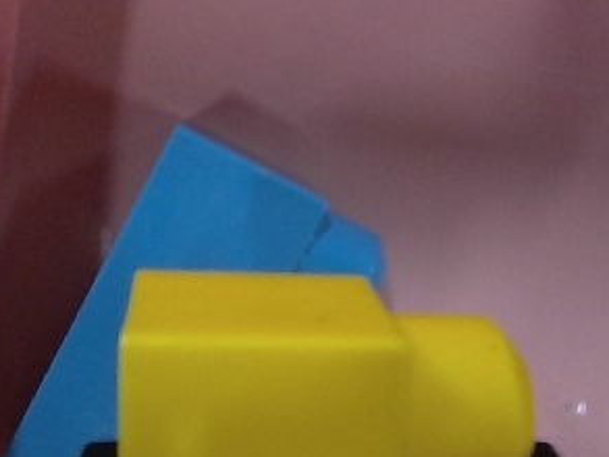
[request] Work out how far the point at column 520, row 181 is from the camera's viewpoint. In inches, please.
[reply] 10.0 inches.
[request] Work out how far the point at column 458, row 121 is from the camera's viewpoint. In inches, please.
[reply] 9.9 inches.
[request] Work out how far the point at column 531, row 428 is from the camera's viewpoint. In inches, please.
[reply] 5.8 inches.
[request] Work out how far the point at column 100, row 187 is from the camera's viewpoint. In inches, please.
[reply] 9.6 inches.
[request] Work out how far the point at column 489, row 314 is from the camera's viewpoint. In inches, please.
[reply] 10.3 inches.
